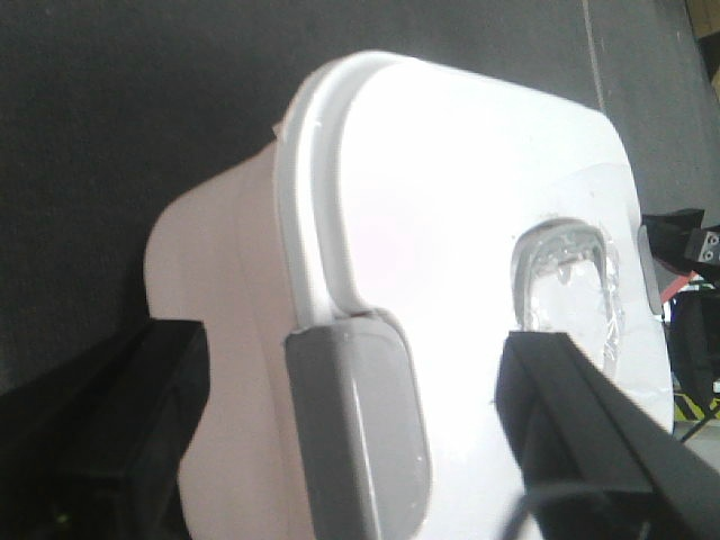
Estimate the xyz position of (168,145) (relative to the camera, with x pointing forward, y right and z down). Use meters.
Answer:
(0.297, -0.095, -0.054)

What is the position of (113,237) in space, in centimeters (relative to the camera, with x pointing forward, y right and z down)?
(26.4, -11.1, -0.4)

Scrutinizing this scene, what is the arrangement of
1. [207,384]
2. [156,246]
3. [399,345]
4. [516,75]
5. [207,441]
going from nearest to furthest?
[207,384] < [399,345] < [207,441] < [156,246] < [516,75]

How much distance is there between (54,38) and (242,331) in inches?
6.94

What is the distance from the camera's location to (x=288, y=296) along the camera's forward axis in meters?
0.163

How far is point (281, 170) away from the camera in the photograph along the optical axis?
6.33 inches

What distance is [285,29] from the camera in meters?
0.384

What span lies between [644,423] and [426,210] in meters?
0.115

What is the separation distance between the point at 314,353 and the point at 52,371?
72 mm

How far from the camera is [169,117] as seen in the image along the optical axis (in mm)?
301

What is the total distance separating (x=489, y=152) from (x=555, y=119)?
0.275 feet

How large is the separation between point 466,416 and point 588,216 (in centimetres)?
16.6

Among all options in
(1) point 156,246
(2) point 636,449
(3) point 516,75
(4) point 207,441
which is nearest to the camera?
(2) point 636,449

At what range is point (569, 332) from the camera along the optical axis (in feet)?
0.870

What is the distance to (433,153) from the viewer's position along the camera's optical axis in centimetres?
19.6

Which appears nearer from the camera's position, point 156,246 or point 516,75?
point 156,246

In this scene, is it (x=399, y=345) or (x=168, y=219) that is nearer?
(x=399, y=345)

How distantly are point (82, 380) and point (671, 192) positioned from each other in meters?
1.153

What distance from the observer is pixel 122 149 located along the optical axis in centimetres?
27.7

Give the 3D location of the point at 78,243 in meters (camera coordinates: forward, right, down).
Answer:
(0.252, -0.121, -0.001)

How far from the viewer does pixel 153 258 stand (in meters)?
0.252

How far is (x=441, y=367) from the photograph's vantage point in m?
0.181
